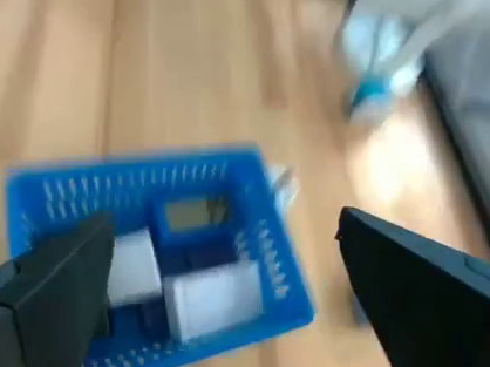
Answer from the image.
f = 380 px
For alignment with the blue tray at (60,196), is a rightward move of the end effector required? (yes/no)
no
